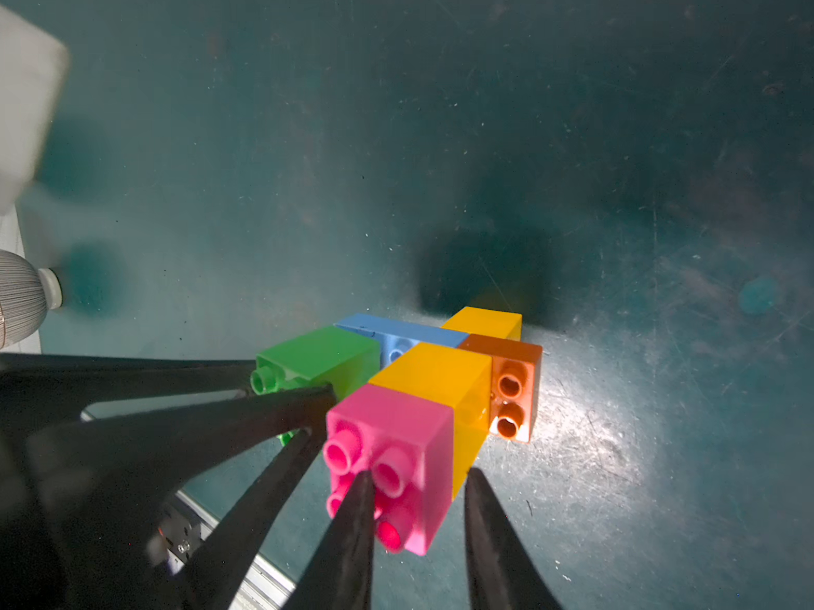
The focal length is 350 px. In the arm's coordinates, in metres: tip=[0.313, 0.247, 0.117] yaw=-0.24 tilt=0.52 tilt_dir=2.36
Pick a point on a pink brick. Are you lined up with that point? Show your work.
Pink brick: at (391, 431)
Going straight down, the gripper lands at: (410, 493)
Offset right in the image ≈ -0.002 m
Offset up in the image ≈ 0.021 m
Image right, in the arm's axes = (cos(yaw), sin(yaw)) = (cos(-0.24), sin(-0.24)) = (0.971, -0.238)
Image up, in the arm's axes = (-sin(yaw), cos(yaw)) = (0.238, 0.971)
Move = offset right × image right + offset up × image up = -0.002 × (0.971, -0.238) + 0.021 × (0.238, 0.971) = (0.003, 0.021) m
Goal = tip + move = (0.313, 0.247) + (0.003, 0.021) = (0.316, 0.268) m
Distance to move = √(0.003² + 0.021²) = 0.021 m
Lined up (within 0.02 m)? 0.021 ≥ 0.02, so no
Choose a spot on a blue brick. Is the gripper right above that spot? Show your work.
Blue brick: at (398, 336)
Going straight down, the gripper lands at: (410, 493)
Offset right in the image ≈ -0.029 m
Offset up in the image ≈ 0.024 m
Image right, in the arm's axes = (cos(yaw), sin(yaw)) = (cos(-0.24), sin(-0.24)) = (0.971, -0.238)
Image up, in the arm's axes = (-sin(yaw), cos(yaw)) = (0.238, 0.971)
Move = offset right × image right + offset up × image up = -0.029 × (0.971, -0.238) + 0.024 × (0.238, 0.971) = (-0.022, 0.030) m
Goal = tip + move = (0.313, 0.247) + (-0.022, 0.030) = (0.291, 0.277) m
Distance to move = √((-0.022)² + 0.030²) = 0.037 m
Lined up (within 0.02 m)? 0.037 ≥ 0.02, so no
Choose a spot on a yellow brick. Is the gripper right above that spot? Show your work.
Yellow brick: at (443, 375)
Going straight down, the gripper lands at: (410, 493)
Offset right in the image ≈ 0.000 m
Offset up in the image ≈ 0.023 m
Image right, in the arm's axes = (cos(yaw), sin(yaw)) = (cos(-0.24), sin(-0.24)) = (0.971, -0.238)
Image up, in the arm's axes = (-sin(yaw), cos(yaw)) = (0.238, 0.971)
Move = offset right × image right + offset up × image up = 0.000 × (0.971, -0.238) + 0.023 × (0.238, 0.971) = (0.005, 0.022) m
Goal = tip + move = (0.313, 0.247) + (0.005, 0.022) = (0.318, 0.269) m
Distance to move = √(0.005² + 0.022²) = 0.023 m
Lined up (within 0.02 m)? 0.023 ≥ 0.02, so no
